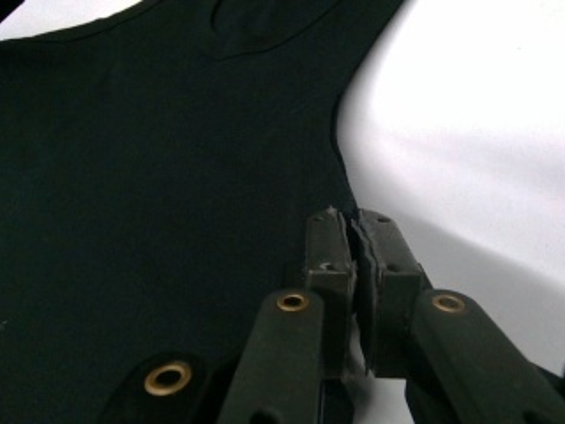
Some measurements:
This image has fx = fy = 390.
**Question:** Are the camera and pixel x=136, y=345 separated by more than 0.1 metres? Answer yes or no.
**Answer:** Yes

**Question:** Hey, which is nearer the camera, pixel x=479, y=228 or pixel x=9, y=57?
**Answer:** Pixel x=479, y=228

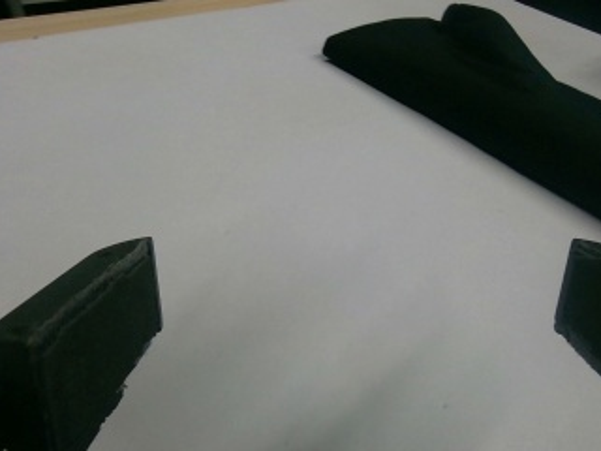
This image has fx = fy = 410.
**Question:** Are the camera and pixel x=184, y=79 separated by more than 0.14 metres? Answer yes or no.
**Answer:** Yes

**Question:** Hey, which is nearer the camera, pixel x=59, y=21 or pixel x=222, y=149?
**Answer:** Pixel x=222, y=149

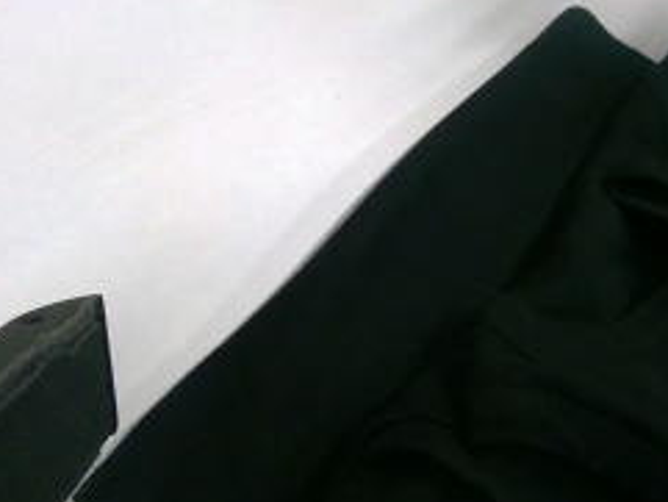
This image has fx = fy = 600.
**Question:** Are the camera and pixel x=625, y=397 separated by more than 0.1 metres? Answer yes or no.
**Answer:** Yes

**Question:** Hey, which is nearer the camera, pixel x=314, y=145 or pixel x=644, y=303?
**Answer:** Pixel x=644, y=303

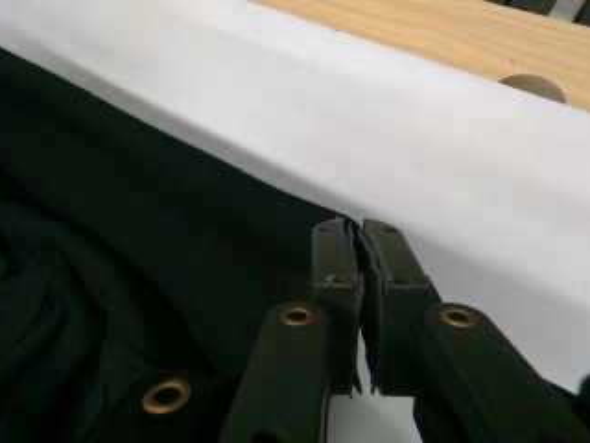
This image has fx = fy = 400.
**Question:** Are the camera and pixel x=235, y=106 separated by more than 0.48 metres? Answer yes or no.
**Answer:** No

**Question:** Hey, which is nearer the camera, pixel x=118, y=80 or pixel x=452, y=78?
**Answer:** Pixel x=452, y=78

